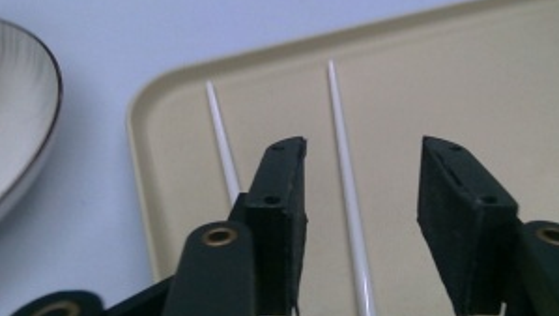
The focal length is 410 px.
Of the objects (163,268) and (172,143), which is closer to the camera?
(163,268)

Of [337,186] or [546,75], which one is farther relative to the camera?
[546,75]

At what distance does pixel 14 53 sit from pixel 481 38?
0.283 metres

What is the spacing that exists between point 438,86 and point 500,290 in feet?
0.601

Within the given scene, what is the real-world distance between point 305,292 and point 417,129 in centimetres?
10.7

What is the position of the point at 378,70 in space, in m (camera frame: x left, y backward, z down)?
(-0.061, -0.245, -0.054)

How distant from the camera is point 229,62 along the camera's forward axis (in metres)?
0.242

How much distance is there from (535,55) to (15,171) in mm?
304

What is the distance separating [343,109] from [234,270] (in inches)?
6.84

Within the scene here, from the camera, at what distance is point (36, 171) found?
0.603ft

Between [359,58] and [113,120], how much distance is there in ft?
0.487

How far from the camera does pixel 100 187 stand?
204 millimetres

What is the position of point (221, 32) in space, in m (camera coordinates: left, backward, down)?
(0.038, -0.276, -0.084)

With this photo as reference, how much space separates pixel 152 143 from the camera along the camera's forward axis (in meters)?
0.216

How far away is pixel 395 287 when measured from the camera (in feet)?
0.542

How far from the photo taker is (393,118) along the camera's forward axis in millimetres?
220

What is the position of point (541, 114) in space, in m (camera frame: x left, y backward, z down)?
(-0.151, -0.219, -0.025)

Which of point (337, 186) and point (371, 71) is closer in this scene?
point (337, 186)

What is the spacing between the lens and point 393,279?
16.7 centimetres

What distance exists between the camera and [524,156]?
0.662 feet

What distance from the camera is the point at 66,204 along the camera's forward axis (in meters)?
0.199

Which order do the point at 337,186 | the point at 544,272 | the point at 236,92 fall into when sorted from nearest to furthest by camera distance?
the point at 544,272 → the point at 337,186 → the point at 236,92

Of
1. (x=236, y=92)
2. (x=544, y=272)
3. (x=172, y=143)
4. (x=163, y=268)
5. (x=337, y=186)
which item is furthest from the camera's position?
(x=236, y=92)
